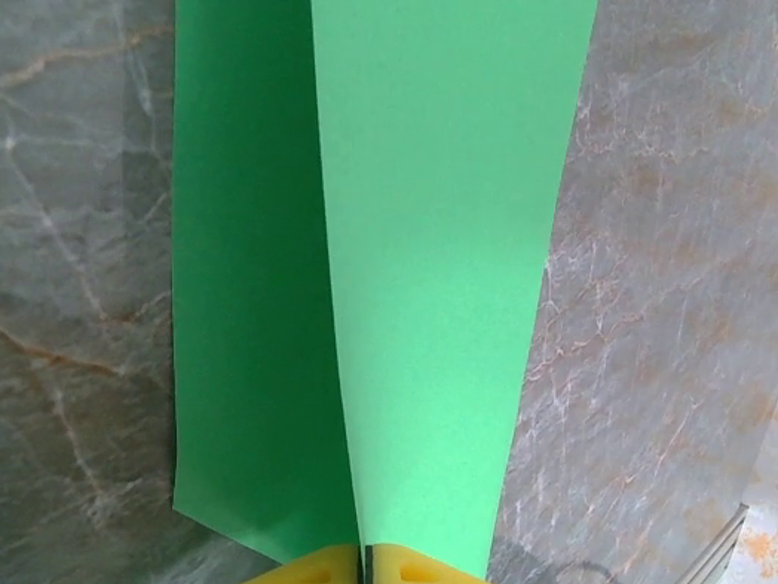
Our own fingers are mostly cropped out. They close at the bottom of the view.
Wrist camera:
- How far am I from the paper seen at (447, 97), measured at the fingertips?
[A] 2 centimeters [B] 8 centimeters [C] 4 centimeters [D] 1 centimeter
- B
